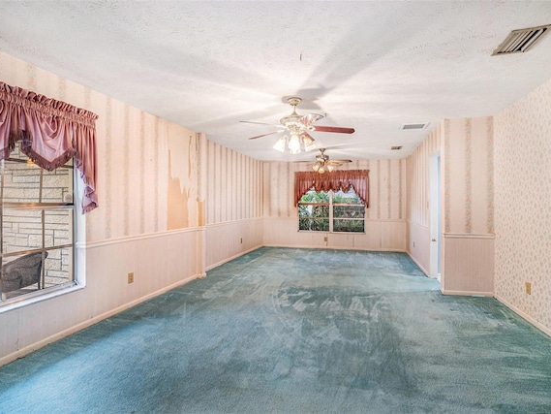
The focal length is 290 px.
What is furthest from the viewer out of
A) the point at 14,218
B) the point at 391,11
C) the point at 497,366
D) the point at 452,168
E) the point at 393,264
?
the point at 393,264

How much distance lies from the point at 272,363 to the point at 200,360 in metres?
0.57

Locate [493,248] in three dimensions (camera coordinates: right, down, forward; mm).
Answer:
(2906, 556, 3746)

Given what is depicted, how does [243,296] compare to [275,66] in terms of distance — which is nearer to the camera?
[275,66]

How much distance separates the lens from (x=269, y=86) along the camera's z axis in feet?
9.55

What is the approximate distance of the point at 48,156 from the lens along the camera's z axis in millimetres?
2629

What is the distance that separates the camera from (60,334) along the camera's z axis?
9.09 feet

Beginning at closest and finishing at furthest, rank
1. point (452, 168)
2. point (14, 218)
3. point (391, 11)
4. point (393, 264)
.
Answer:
1. point (391, 11)
2. point (14, 218)
3. point (452, 168)
4. point (393, 264)

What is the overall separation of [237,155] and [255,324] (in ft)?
15.2

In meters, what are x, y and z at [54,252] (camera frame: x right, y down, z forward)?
(-2.12, 0.44, 2.91)

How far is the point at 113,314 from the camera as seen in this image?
3.31 meters

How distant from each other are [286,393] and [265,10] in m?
2.45

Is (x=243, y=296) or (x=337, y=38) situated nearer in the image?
(x=337, y=38)

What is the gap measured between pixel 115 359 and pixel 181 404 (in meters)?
0.88

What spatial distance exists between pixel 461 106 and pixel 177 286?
14.7 feet

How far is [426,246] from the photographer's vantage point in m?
5.03

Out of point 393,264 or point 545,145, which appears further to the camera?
point 393,264

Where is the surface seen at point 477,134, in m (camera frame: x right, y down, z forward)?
(2.76, -0.99, 3.84)

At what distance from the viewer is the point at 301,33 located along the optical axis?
6.63ft

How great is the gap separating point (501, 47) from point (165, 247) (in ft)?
13.9

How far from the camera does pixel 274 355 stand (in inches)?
93.8

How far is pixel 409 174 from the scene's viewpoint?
273 inches

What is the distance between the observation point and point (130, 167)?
142 inches
